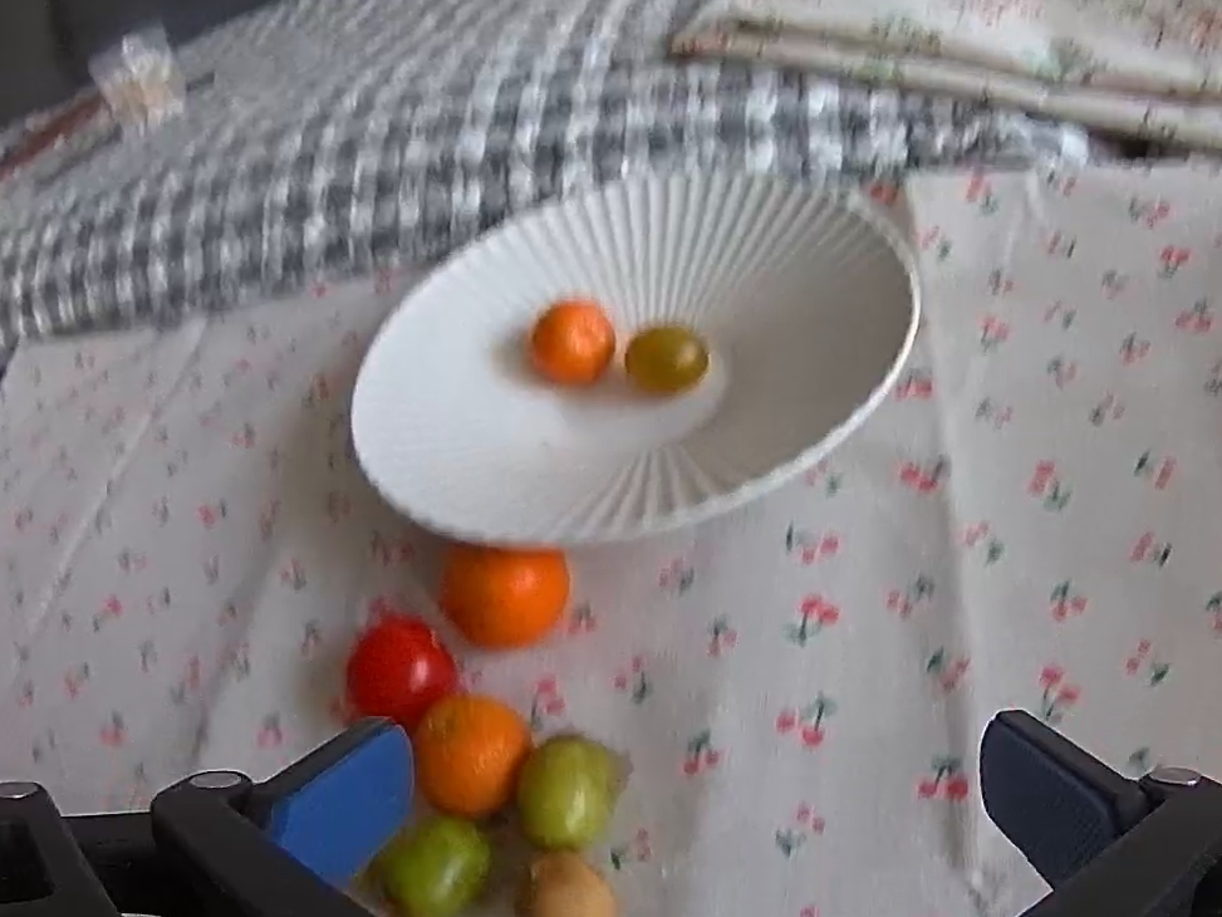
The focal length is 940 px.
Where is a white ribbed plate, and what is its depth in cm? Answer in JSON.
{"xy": [794, 279], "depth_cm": 36.6}
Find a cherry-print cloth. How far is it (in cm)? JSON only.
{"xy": [1177, 489], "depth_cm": 28.2}
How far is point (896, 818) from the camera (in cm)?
23.6
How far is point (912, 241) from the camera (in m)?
0.388
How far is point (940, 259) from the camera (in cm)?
38.3
